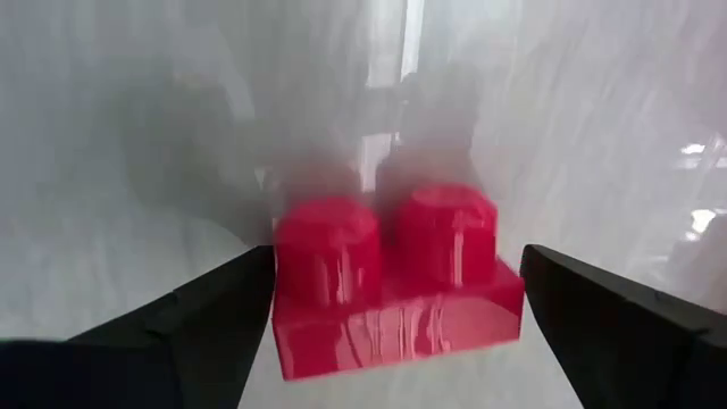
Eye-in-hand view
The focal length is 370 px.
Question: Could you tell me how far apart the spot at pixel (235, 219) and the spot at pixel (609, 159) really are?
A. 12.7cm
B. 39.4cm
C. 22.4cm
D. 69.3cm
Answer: A

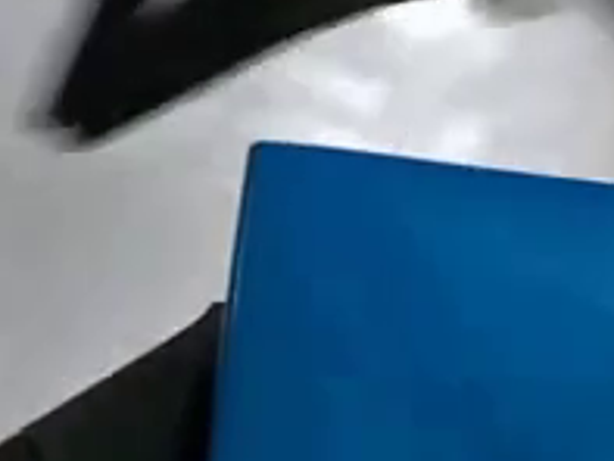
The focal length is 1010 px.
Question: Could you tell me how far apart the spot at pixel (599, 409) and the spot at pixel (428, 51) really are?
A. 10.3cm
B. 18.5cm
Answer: B

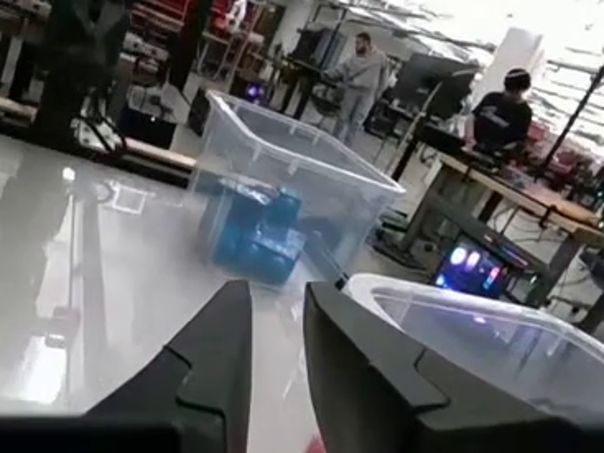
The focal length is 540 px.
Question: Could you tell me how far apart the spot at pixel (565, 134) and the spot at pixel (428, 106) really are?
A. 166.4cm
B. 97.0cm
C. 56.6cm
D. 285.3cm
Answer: B

